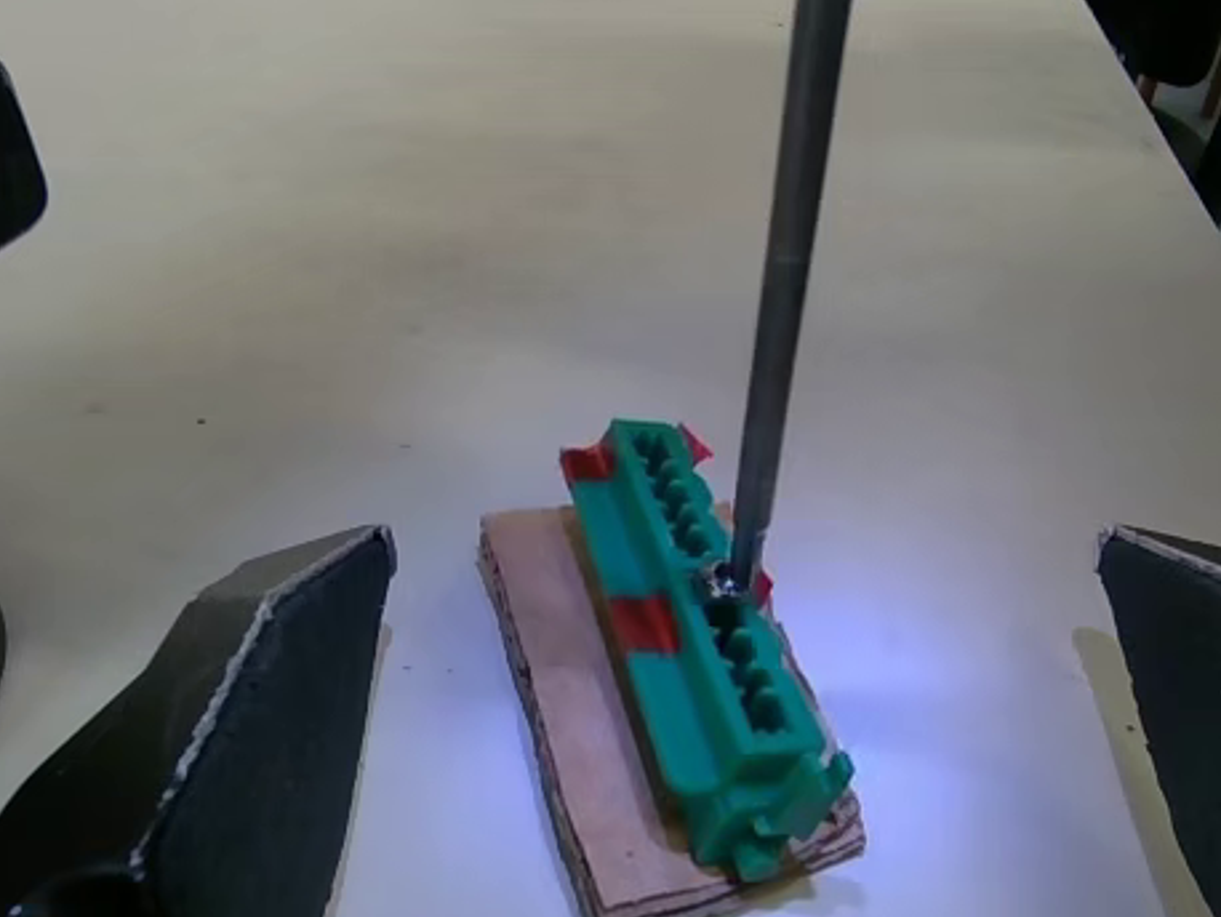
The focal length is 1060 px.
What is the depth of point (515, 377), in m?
0.15
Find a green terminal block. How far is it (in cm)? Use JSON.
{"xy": [753, 766], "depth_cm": 9.0}
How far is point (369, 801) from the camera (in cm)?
9.9
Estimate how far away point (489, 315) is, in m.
0.16
